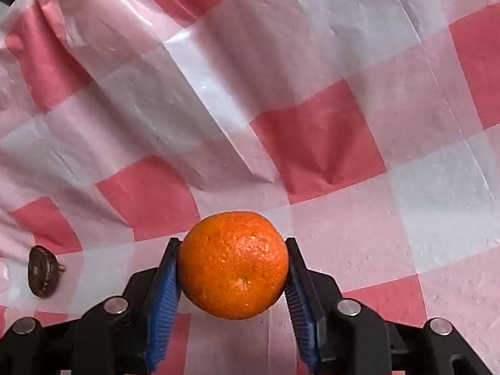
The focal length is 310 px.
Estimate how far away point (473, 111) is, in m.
0.113
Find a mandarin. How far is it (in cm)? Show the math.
Pixel: (234, 259)
Edge pixels: (179, 265), (287, 265)
Apparent span = 287 - 179 = 108 px
True span ≈ 3.7 cm
Depth = focal length * true span / apparent span = 310 * 3.7 / 108 = 10.6 cm
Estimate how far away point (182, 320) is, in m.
0.149
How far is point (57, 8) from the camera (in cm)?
11.5
